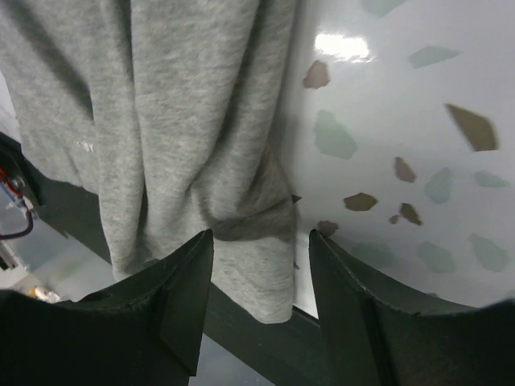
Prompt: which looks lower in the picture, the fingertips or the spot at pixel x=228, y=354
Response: the spot at pixel x=228, y=354

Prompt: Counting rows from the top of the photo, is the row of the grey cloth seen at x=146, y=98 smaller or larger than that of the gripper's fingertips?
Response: smaller

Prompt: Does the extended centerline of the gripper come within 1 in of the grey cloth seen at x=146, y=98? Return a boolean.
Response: false

